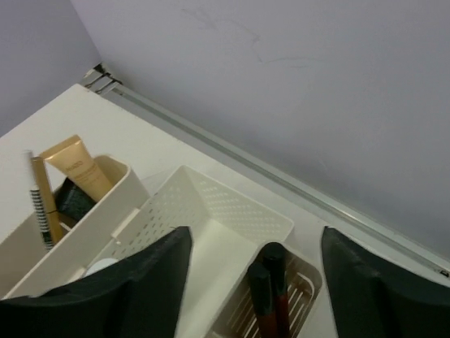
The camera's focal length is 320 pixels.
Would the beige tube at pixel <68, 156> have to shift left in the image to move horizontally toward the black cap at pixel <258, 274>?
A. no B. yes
A

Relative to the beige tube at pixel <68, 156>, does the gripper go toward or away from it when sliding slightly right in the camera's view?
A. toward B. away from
B

